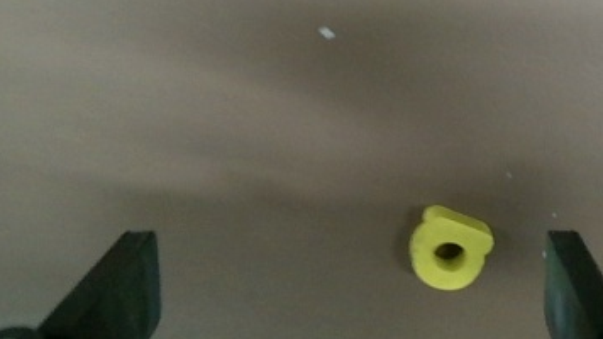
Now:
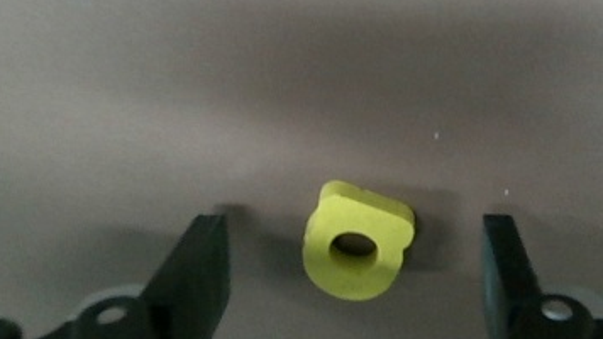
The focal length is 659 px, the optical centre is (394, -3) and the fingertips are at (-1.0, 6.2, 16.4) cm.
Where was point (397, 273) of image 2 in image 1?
[479, 271]
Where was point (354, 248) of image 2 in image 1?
[448, 253]
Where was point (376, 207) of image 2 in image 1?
[467, 225]
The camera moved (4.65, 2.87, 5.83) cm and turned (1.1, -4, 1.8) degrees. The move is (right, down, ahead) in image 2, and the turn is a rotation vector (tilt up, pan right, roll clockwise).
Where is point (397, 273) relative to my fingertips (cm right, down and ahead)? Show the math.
Same point in image 1: (479, 271)
Lens distortion: small
Corrected for the turn = (479, 271) rotated by (-1.1, 4, -1.8) degrees = (536, 286)
Parallax in x = 536 − 397 = 139 px
Pixels from centre = 536 − 394 = 142 px
Depth = (focal length × move right − pixels from centre × move ahead) / parallax = (659 × 4.65 − 142 × 5.83) / 139 = (3064.35 − 827.86) / 139 = 2236.49 / 139 = 16.1 cm
Right of the camera = (x − centre x) × depth / focal length = (397 − 394) × 16.1 / 659 = 0.1 cm
Down from the camera = (y − centre y) × depth / focal length = (273 − (-3)) × 16.1 / 659 = 6.7 cm
Offset = (right, down, depth) − fingertips = (0.1, 6.7, 16.1) − (-1.0, 6.2, 16.4) = (1.1, 0.5, -0.3) cm
Would the fingertips close on that exact spot? yes
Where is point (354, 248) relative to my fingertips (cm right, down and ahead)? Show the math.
Same point in image 1: (448, 253)
Lens distortion: small
Corrected for the turn = (448, 253) rotated by (-1.1, 4, -1.8) degrees = (504, 267)
Parallax in x = 504 − 354 = 150 px
Pixels from centre = 504 − 394 = 110 px
Depth = (focal length × move right − pixels from centre × move ahead) / parallax = (659 × 4.65 − 110 × 5.83) / 150 = (3064.35 − 641.3) / 150 = 2423.05 / 150 = 16.2 cm
Right of the camera = (x − centre x) × depth / focal length = (354 − 394) × 16.2 / 659 = -1.0 cm
Down from the camera = (y − centre y) × depth / focal length = (248 − (-3)) × 16.2 / 659 = 6.2 cm
Offset = (right, down, depth) − fingertips = (-1.0, 6.2, 16.2) − (-1.0, 6.2, 16.4) = (0.0, 0.0, -0.2) cm
Would the fingertips close on that exact spot? yes
